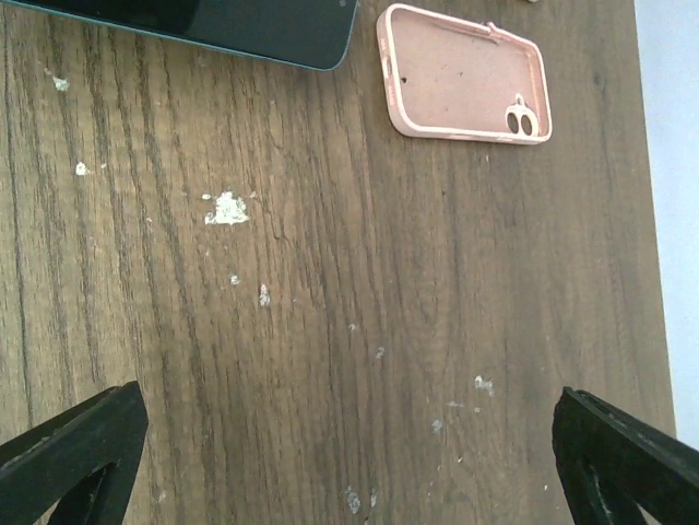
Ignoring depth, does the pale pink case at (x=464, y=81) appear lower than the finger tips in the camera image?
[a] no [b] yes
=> a
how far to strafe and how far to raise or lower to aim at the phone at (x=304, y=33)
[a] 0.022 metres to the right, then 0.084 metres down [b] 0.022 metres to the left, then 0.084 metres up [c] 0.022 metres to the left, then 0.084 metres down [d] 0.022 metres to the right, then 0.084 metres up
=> b
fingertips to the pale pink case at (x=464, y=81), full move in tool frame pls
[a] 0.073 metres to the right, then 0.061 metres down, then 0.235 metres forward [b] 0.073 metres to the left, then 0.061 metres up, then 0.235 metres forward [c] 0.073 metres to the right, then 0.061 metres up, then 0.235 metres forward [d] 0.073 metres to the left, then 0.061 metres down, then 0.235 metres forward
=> c
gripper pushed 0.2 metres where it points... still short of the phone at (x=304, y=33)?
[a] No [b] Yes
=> a
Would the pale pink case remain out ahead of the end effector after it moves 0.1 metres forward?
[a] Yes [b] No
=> a
